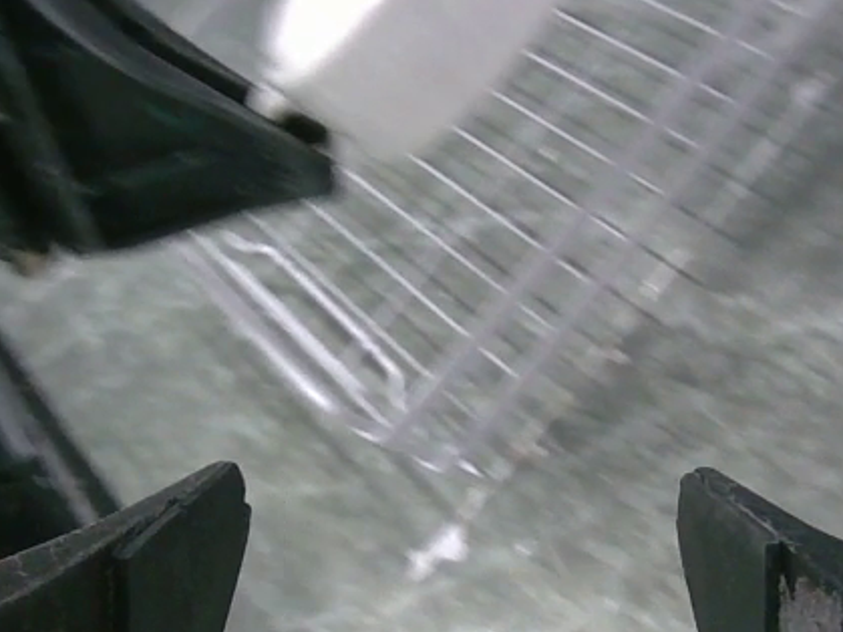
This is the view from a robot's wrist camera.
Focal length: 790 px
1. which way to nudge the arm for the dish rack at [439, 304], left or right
left
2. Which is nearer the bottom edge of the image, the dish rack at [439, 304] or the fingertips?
the fingertips
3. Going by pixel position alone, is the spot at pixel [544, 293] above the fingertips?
yes
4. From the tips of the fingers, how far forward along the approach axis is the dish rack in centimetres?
23.0
